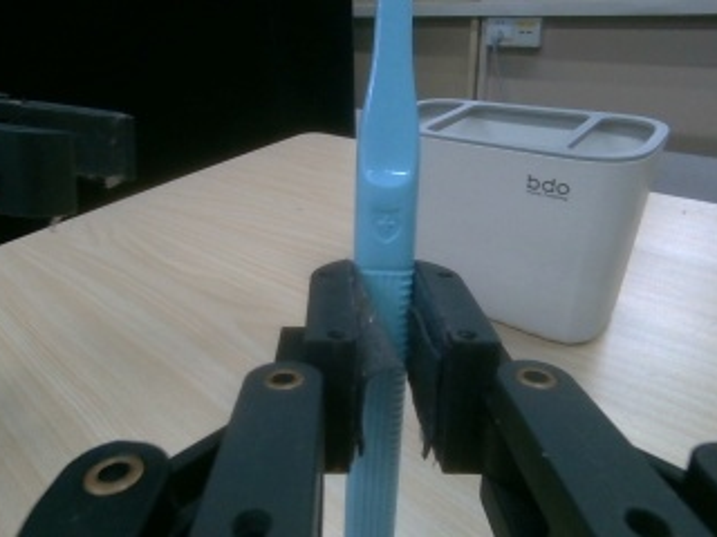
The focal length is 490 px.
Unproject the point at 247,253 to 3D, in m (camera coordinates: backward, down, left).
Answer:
(-0.398, -0.012, 0.092)

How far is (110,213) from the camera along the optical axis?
48.7cm

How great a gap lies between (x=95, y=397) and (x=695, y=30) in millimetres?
1548

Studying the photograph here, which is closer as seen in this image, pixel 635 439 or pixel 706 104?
pixel 635 439

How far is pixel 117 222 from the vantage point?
0.464 m

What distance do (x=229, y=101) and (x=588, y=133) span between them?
3.206ft

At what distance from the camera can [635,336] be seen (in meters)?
0.288

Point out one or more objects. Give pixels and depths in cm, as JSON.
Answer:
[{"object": "toothbrush", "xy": [388, 202], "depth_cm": 8.1}]

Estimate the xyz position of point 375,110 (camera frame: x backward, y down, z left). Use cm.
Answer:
(-7.9, -2.6, -0.3)

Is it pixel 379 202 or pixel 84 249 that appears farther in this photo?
pixel 84 249

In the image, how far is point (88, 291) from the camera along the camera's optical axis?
1.177ft

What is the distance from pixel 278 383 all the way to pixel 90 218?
0.496 metres

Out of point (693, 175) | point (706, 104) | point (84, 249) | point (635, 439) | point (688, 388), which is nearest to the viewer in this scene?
point (635, 439)

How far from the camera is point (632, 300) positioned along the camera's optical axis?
31.8cm

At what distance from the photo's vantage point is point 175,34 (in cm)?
94.7

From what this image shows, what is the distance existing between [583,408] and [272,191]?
47.8 cm

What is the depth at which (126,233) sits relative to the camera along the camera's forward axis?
1.456ft

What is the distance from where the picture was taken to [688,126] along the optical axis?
136.3cm
